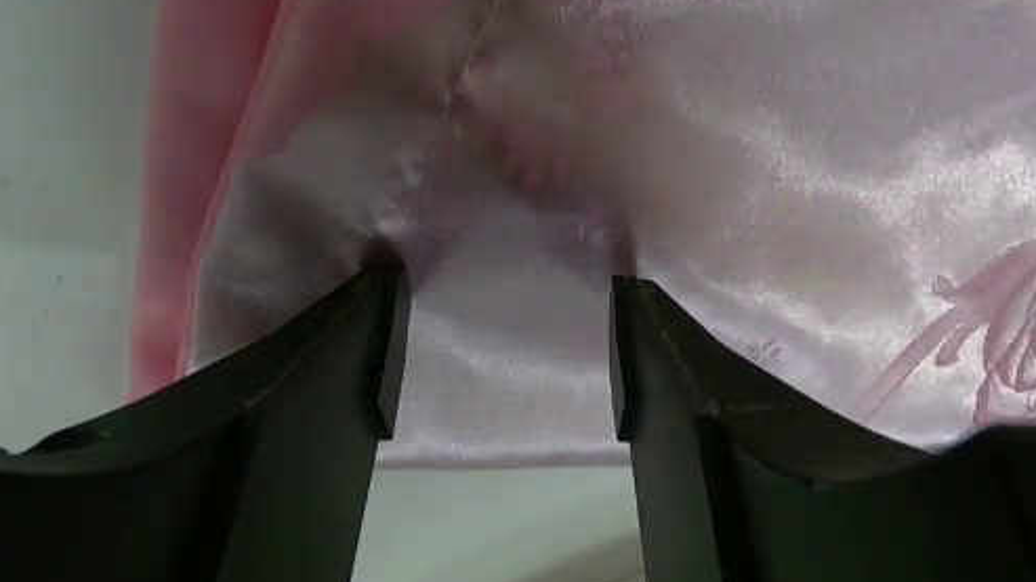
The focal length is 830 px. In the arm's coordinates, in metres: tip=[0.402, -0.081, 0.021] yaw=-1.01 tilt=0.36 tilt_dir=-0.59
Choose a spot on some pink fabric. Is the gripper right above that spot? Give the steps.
Pink fabric: at (776, 3)
Going straight down, the gripper lands at: (498, 282)
Offset right in the picture ≈ 0.047 m
Offset up in the picture ≈ 0.048 m
Picture right, in the arm's axes = (cos(yaw), sin(yaw)) = (cos(-1.01), sin(-1.01)) = (0.532, -0.847)
Picture up, in the arm's axes = (-sin(yaw), cos(yaw)) = (0.847, 0.532)
Move = offset right × picture right + offset up × picture up = 0.047 × (0.532, -0.847) + 0.048 × (0.847, 0.532) = (0.066, -0.014) m
Goal = tip + move = (0.402, -0.081) + (0.066, -0.014) = (0.468, -0.095) m
Length of the move = √(0.066² + (-0.014)²) = 0.067 m
Lined up (within 0.02 m)? 0.067 ≥ 0.02, so no
